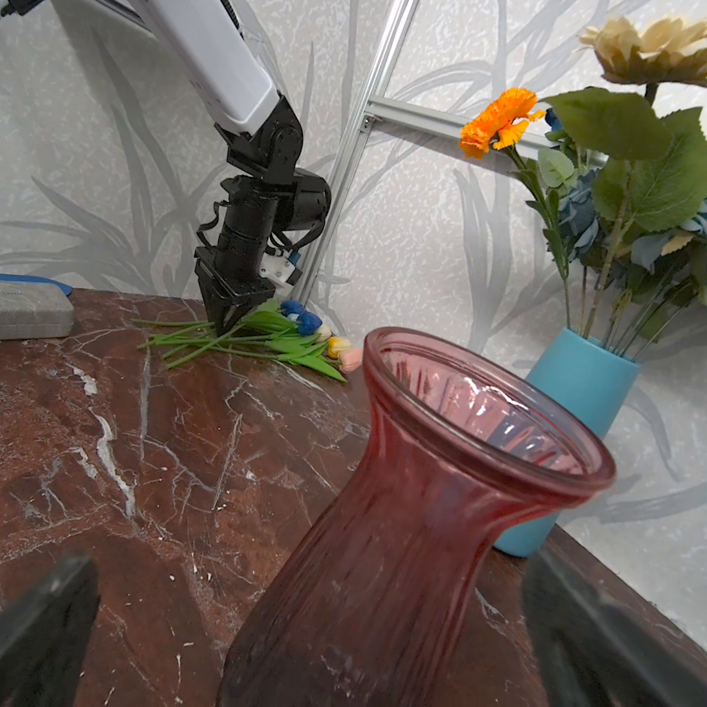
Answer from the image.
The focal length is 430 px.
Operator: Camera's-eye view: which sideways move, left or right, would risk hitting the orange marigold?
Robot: right
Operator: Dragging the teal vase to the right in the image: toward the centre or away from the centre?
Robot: away from the centre
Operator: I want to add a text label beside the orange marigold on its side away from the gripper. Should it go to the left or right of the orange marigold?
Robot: right
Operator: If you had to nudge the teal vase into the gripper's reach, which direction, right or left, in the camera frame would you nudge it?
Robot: left
